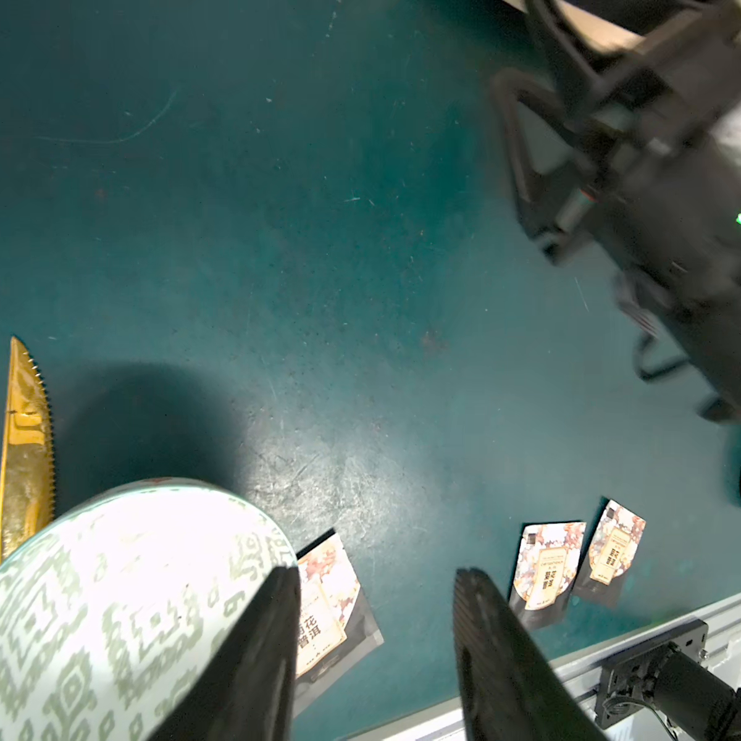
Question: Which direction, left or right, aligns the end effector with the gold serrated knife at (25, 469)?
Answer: left

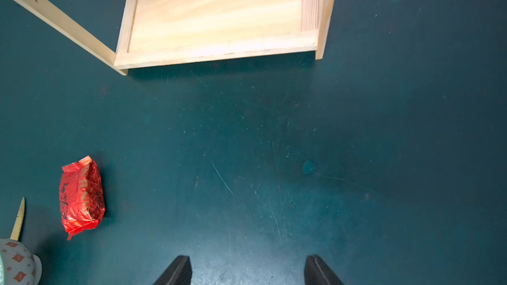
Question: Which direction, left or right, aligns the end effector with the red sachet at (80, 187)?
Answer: left

